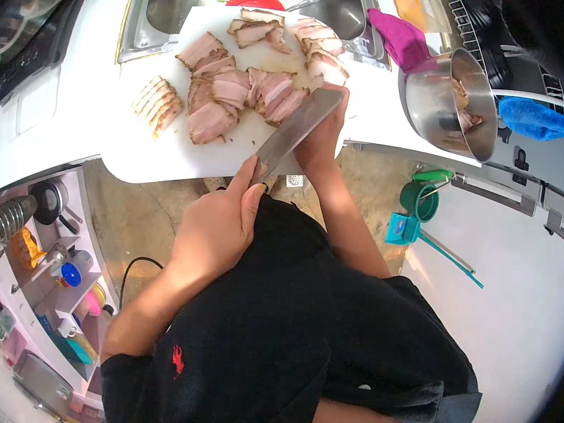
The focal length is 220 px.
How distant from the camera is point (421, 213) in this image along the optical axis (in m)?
1.450

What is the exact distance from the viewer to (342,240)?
0.289 meters

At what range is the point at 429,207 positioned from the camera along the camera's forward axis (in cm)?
144.1

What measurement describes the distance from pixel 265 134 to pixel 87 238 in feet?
4.989

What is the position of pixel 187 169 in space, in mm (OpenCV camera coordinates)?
(-128, -59, 272)

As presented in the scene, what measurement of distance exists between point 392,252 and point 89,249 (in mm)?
2443

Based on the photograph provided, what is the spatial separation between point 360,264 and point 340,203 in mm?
92

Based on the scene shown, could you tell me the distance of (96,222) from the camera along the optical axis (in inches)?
43.08

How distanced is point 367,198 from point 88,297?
2146 millimetres

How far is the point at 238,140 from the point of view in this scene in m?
0.282

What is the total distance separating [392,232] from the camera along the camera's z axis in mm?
1626

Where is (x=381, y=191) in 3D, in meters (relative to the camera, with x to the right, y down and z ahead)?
(0.710, -0.152, 1.428)

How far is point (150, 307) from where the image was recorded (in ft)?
0.603

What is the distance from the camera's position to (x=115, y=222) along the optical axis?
1132 mm

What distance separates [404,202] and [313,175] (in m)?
1.613

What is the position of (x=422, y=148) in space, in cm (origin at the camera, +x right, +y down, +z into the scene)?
(97.0, -43.8, 121.2)

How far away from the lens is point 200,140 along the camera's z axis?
258 mm

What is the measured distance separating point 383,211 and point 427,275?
0.713 meters
